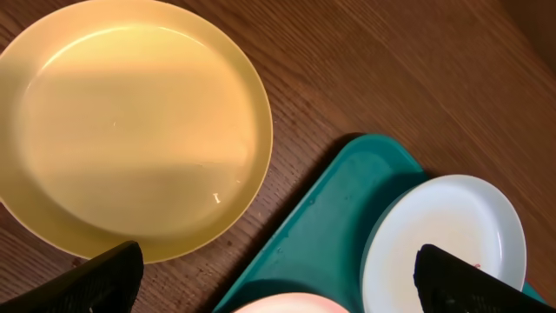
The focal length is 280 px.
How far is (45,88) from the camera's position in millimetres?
193

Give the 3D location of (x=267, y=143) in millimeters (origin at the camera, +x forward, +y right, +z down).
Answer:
(229, -10, -12)

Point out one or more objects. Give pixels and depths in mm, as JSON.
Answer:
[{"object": "yellow plate", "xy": [130, 122], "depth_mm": 210}]

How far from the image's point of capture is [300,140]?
0.25 m

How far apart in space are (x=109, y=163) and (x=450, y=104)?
33.8cm

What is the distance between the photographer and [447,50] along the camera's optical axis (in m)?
0.31

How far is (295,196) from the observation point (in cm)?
25.1

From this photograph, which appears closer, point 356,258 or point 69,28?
point 69,28

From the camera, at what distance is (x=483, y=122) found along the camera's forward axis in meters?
0.33

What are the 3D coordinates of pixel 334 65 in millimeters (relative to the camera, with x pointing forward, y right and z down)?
(268, 53, -87)

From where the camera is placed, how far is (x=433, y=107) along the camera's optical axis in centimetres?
30.4

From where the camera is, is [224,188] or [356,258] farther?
[356,258]

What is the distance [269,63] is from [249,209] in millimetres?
127

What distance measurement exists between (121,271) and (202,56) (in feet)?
0.61

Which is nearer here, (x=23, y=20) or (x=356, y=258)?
(x=23, y=20)

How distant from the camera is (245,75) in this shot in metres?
0.23

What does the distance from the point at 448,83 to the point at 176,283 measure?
0.34m

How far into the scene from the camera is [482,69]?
0.33m
